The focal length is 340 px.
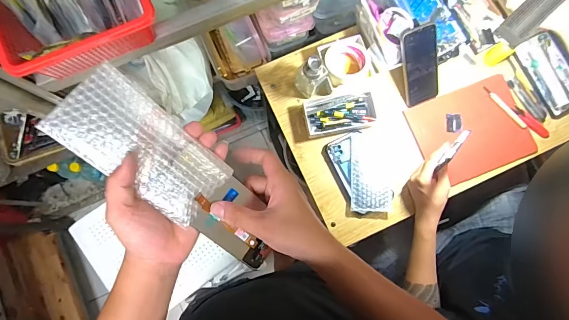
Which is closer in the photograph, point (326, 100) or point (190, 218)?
point (190, 218)

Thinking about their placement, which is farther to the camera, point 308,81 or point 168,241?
point 308,81

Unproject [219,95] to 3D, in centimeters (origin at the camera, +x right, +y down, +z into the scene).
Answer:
(-21.8, -21.5, 116.2)

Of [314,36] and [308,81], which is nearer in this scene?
[308,81]

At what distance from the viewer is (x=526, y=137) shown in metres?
0.753

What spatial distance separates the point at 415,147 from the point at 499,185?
1.003ft

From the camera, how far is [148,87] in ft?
2.752

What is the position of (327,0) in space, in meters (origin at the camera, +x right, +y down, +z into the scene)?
(0.108, -0.397, 0.868)

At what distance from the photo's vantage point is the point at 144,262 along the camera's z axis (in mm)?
344

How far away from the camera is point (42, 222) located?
50.09 inches

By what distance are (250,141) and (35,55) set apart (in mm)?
995

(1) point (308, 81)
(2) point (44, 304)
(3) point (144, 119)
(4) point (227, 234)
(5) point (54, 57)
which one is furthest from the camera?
(2) point (44, 304)

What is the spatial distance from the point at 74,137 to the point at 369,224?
1.926 feet

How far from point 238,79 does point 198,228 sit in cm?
63.4

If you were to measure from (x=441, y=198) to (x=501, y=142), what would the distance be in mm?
218

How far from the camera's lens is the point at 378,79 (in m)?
0.760

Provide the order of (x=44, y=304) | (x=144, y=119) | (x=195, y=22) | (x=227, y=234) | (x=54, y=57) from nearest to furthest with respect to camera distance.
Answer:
(x=144, y=119) < (x=227, y=234) < (x=54, y=57) < (x=195, y=22) < (x=44, y=304)

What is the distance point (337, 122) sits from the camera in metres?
0.755

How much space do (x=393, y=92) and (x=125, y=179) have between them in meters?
0.623

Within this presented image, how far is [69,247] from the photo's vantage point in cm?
126.6

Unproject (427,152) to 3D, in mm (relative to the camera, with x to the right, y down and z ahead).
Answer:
(317, -16, 751)

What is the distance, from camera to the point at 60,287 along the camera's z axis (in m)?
1.232

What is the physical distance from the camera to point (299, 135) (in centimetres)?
77.4
